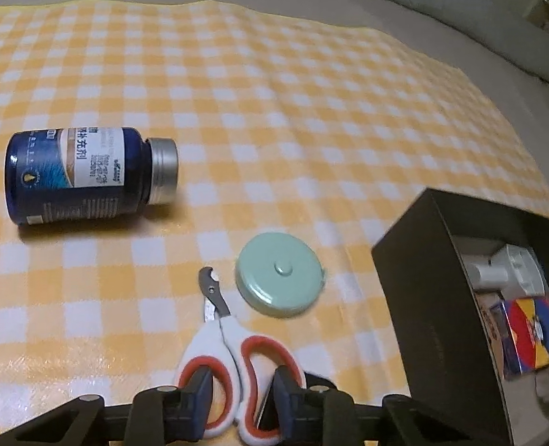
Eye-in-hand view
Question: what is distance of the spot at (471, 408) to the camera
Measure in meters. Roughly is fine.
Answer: 0.14 m.

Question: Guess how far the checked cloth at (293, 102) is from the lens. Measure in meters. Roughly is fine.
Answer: 0.33 m.

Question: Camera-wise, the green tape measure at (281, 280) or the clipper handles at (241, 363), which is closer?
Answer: The clipper handles.

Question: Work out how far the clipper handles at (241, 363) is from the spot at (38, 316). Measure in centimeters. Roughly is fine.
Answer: 10 cm.

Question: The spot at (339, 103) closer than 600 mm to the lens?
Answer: Yes.

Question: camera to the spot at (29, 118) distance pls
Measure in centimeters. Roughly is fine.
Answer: 21 cm.

